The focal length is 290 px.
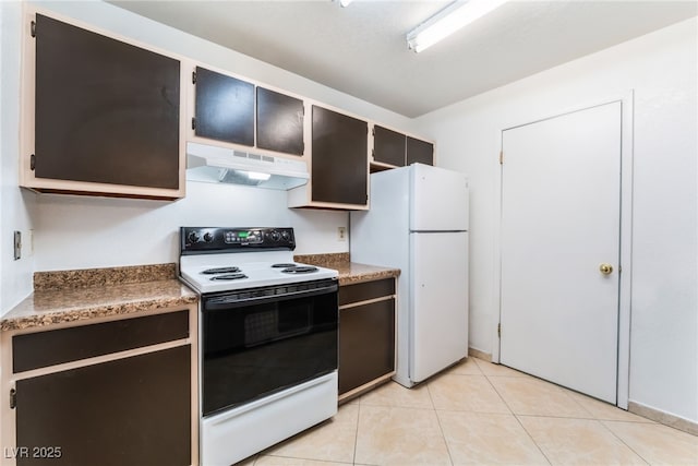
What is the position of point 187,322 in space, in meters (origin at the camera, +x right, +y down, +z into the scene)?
(-0.76, 0.42, 1.35)

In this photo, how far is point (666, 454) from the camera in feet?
5.13

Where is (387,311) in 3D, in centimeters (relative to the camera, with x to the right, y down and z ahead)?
(30, 61, 223)

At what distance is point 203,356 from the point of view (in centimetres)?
135

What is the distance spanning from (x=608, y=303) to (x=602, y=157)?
104 cm

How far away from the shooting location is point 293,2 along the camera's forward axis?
1.64 metres

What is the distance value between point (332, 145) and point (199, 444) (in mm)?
1982

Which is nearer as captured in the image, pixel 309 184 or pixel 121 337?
pixel 121 337

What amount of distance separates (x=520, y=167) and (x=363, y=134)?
1.38 meters

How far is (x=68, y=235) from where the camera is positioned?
5.04 ft

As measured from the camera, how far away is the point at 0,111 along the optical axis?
3.34ft

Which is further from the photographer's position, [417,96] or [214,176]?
[417,96]

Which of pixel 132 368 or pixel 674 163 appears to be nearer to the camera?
pixel 132 368

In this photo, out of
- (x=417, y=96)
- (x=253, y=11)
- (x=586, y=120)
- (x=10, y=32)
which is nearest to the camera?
(x=10, y=32)

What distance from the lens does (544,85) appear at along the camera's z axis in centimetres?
236

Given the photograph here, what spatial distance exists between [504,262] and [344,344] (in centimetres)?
163

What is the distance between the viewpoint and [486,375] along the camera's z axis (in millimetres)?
2432

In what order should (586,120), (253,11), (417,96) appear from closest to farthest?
(253,11) < (586,120) < (417,96)

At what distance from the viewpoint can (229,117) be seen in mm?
1746

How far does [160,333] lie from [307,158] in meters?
1.38

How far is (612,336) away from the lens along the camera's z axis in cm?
202

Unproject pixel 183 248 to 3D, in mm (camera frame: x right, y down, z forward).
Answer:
(-1019, 94, 1778)

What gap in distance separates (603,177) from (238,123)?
253 cm
